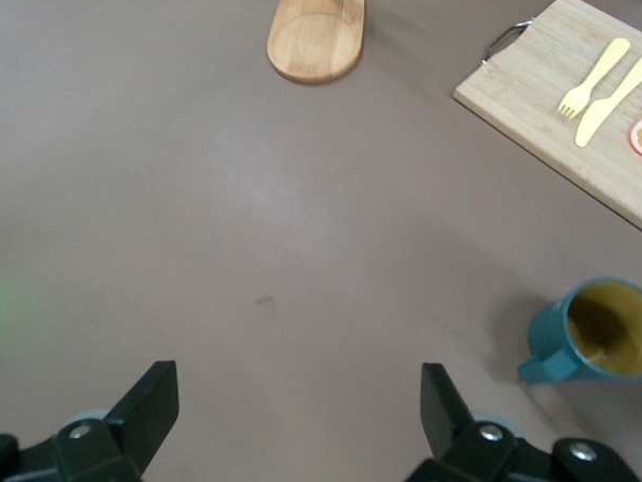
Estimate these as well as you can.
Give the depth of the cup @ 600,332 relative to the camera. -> approx. 411 mm
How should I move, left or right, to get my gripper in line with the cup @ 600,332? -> right
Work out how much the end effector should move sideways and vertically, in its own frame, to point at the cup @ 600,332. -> 286 mm to the right and 63 mm down
